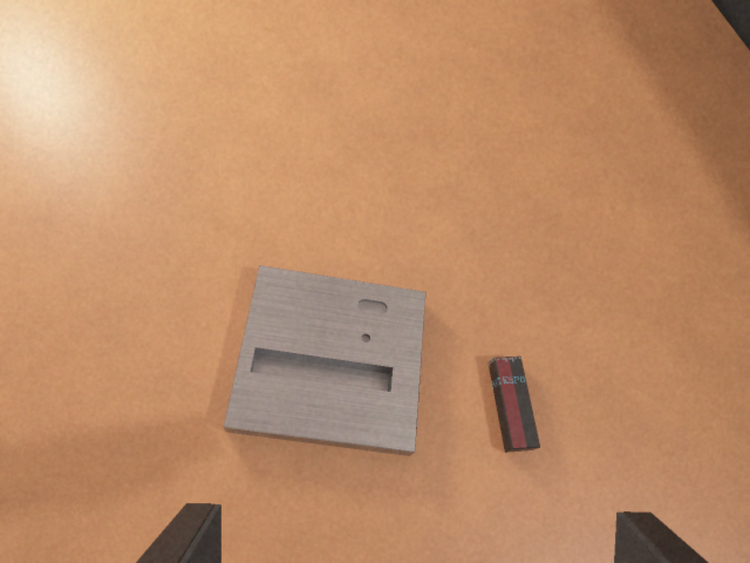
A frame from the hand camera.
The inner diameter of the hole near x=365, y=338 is 0.006 meters.
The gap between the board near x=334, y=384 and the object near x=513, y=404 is 0.046 meters.
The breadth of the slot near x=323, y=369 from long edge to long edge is 0.015 meters.
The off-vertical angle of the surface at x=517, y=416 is 90°.
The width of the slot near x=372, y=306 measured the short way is 0.009 meters.
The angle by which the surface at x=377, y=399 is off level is 0°.
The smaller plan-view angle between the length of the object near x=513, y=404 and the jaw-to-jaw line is 83°.
